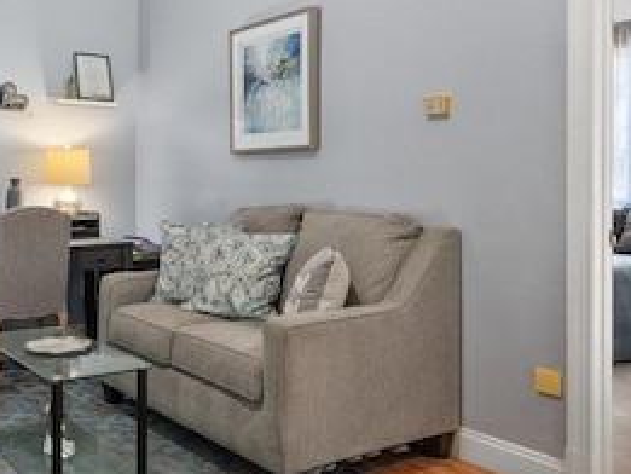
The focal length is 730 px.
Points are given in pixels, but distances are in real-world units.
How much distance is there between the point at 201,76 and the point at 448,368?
241cm

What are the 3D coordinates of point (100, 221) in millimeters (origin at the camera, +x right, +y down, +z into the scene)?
(-1523, -111, 4958)

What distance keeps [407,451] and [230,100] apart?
7.09ft

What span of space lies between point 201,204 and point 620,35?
382cm

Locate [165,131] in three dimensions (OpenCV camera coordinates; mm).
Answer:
(-1037, -723, 4871)

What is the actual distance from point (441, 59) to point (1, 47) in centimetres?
290

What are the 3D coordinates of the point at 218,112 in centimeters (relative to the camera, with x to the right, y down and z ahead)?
(-60, -76, 439)

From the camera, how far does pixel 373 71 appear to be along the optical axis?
343 cm

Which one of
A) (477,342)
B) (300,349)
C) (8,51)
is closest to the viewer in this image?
(300,349)

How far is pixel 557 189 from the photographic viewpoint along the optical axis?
9.22ft

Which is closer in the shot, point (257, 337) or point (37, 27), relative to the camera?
point (257, 337)

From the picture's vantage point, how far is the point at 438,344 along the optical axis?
305 centimetres

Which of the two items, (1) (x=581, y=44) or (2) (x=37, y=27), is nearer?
(1) (x=581, y=44)

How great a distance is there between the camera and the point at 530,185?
2.89 metres

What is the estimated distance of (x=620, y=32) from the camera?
20.7ft

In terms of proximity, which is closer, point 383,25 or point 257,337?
point 257,337

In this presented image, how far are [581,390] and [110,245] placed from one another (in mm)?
2683

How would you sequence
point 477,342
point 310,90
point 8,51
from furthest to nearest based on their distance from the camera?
point 8,51, point 310,90, point 477,342

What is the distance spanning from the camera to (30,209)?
3.70m

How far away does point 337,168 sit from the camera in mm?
3633

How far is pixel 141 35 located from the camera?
509cm

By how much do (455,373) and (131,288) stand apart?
158 centimetres

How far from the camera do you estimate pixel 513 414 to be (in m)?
2.99
